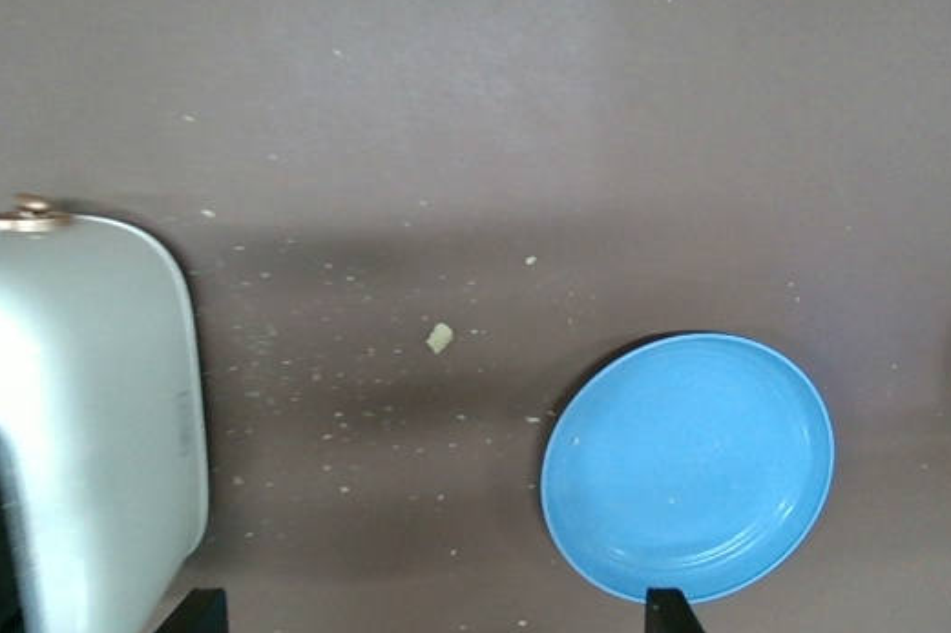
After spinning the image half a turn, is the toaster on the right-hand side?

Yes

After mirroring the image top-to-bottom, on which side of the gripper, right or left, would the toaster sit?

Left

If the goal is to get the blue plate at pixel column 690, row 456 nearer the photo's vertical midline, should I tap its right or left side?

Right

